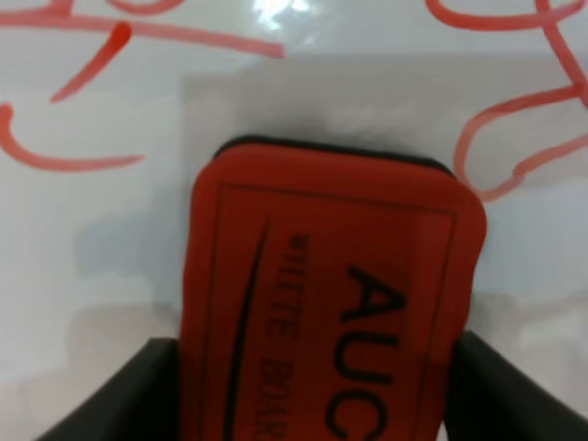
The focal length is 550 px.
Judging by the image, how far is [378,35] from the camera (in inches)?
4.76

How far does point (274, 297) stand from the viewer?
4.28 inches

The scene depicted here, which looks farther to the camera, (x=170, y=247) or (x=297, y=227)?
(x=170, y=247)

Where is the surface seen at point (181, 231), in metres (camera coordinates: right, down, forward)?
(-0.027, 0.002, 0.135)

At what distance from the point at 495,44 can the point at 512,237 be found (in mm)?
46

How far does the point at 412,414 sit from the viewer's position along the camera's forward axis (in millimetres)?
113

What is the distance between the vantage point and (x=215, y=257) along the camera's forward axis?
0.107 meters

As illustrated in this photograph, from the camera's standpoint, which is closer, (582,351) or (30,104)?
(30,104)

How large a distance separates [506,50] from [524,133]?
0.75 inches

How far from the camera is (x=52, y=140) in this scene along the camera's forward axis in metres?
0.126

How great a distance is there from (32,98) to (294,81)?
5.7cm

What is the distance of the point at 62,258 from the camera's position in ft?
0.447

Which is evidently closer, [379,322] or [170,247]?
[379,322]

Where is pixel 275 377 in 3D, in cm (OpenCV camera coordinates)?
(-0.3, 3.1, 11.1)

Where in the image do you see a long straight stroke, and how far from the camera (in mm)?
[185,35], 120 mm

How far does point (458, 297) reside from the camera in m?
0.109

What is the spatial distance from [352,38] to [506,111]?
0.039m

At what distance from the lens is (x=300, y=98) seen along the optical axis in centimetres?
12.5
